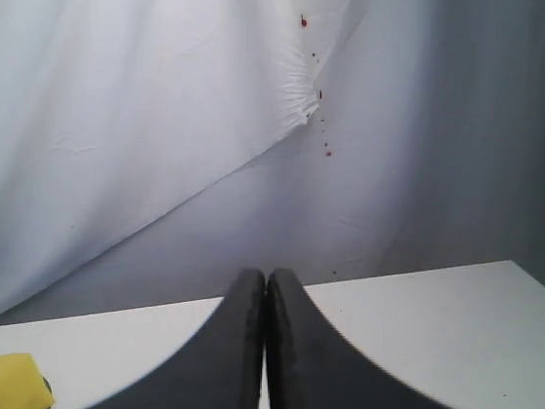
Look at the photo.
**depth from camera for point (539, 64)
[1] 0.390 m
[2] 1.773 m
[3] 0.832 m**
3

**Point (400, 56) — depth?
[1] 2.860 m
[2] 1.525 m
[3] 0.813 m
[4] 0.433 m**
3

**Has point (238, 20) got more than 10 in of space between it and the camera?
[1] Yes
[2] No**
1

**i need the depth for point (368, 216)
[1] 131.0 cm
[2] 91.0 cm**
2

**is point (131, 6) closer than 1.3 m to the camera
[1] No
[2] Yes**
2

